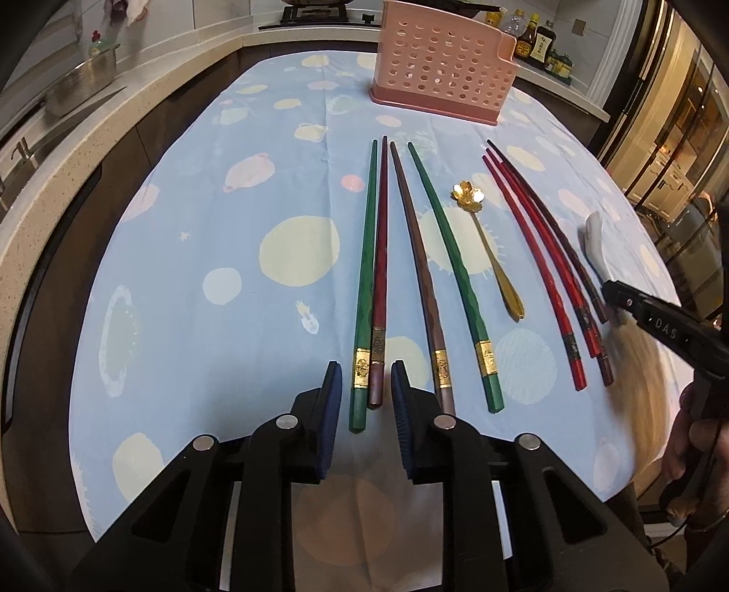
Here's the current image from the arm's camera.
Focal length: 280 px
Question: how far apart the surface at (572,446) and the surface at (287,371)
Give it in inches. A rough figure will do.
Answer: About 7 in.

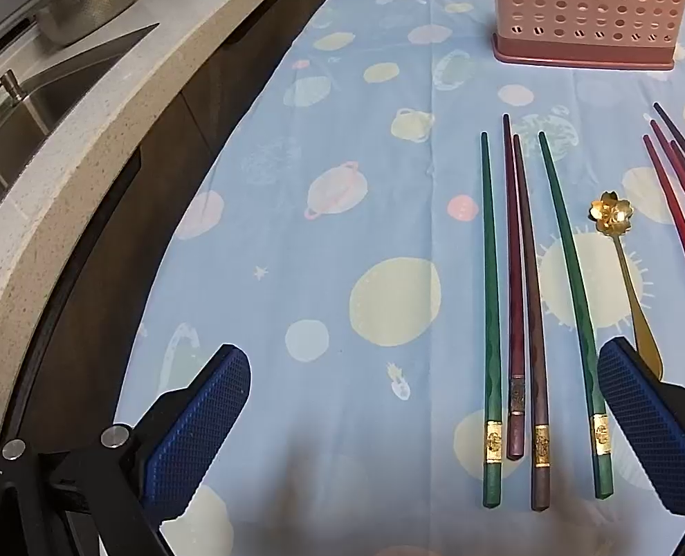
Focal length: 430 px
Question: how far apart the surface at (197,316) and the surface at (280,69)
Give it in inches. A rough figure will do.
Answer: About 11 in.

